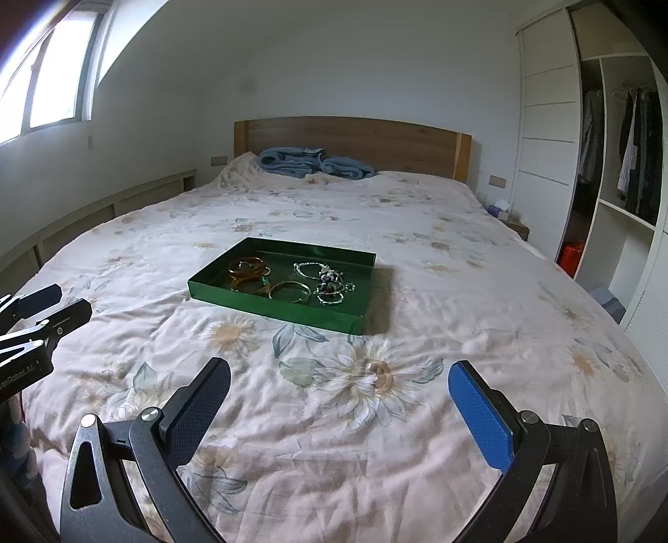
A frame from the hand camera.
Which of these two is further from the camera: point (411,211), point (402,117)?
point (402,117)
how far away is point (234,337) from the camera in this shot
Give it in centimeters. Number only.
32.7
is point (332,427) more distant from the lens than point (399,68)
no
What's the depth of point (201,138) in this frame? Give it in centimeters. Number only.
177.8
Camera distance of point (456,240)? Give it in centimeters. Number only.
73.3
